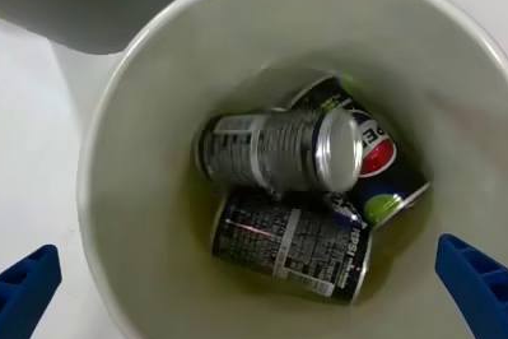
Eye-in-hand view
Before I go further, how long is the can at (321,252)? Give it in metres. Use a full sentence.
In real life, the can at (321,252) is about 0.105 m long.
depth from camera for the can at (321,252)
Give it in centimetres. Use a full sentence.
The distance from the camera to the can at (321,252) is 32.8 cm.
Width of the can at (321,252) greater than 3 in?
Nope
